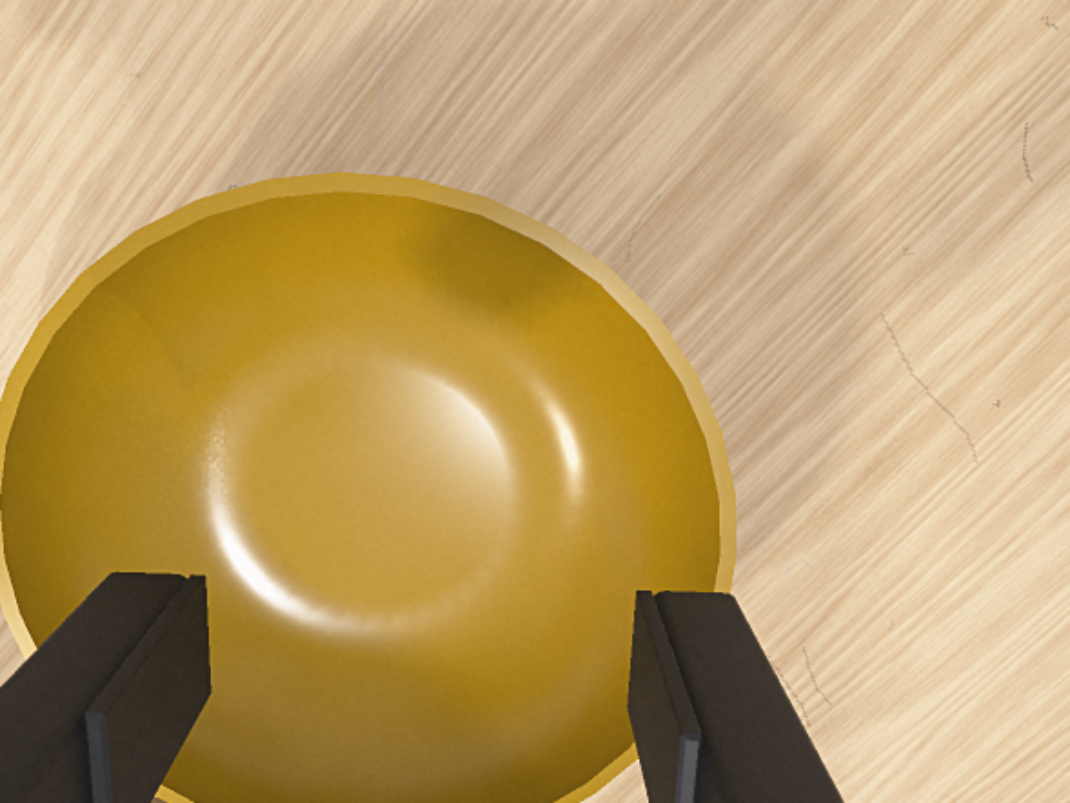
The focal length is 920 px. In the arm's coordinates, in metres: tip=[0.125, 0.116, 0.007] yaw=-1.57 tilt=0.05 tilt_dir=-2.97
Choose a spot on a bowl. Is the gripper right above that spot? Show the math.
Bowl: at (367, 495)
Going straight down, the gripper lands at: (442, 487)
Error right in the picture ≈ -0.016 m
Error up in the picture ≈ -0.003 m
Picture right, in the arm's axes = (cos(yaw), sin(yaw)) = (cos(-1.57), sin(-1.57)) = (0.001, -1.000)
Picture up, in the arm's axes = (-sin(yaw), cos(yaw)) = (1.000, 0.001)
Move = error right × picture right + error up × picture up = -0.016 × (0.001, -1.000) + (-0.003) × (1.000, 0.001) = (-0.003, 0.016) m
New position = tip + move = (0.125, 0.116) + (-0.003, 0.016) = (0.122, 0.132) m
Length of the move = √((-0.003)² + 0.016²) = 0.016 m
Lined up (within 0.02 m)? 0.016 < 0.02, so yes
